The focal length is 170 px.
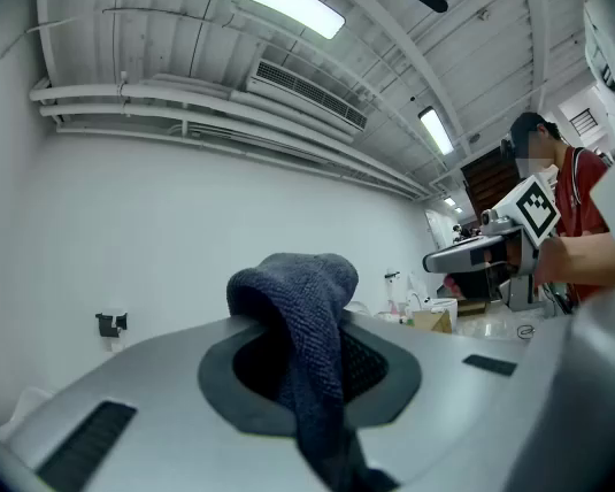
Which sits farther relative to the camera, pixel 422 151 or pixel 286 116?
pixel 422 151

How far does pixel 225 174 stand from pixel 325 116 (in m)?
1.098

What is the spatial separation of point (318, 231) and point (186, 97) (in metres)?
1.673

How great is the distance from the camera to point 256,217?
1.472m

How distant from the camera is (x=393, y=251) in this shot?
2.653 m

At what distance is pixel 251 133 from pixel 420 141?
255.2cm

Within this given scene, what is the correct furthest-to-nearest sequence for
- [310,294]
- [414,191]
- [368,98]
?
1. [414,191]
2. [368,98]
3. [310,294]

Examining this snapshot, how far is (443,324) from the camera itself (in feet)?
4.176

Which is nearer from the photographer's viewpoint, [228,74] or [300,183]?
[228,74]

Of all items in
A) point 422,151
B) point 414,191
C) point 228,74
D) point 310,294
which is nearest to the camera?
point 310,294

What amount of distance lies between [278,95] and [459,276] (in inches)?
63.39

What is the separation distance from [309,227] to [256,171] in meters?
0.781

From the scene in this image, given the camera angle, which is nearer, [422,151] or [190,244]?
[190,244]

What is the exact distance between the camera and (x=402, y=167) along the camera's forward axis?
2.902 meters

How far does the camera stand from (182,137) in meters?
1.109

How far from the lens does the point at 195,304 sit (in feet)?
3.413

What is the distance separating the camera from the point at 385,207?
2930 mm

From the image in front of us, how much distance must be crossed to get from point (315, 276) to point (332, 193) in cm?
221.2

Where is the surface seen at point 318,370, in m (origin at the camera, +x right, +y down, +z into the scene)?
(0.005, 0.054, 0.068)

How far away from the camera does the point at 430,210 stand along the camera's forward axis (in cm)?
448.8

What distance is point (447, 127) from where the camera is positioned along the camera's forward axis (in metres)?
1.821

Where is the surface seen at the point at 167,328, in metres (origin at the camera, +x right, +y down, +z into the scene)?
(-0.886, 0.553, 0.893)

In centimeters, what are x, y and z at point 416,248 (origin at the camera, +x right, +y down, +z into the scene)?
(224.7, 10.0, 326.2)
